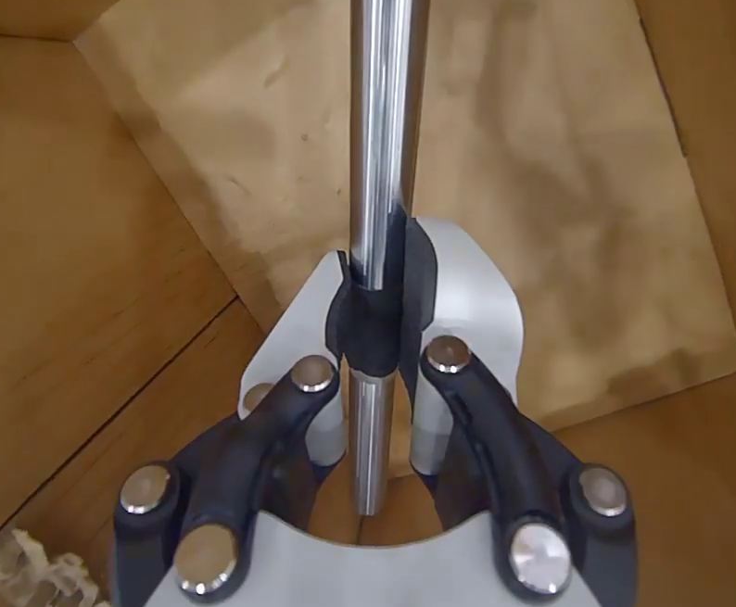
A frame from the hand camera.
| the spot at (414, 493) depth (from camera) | 10.9 in |
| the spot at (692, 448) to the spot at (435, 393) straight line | 7.6 in |
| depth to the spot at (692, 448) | 8.2 in |
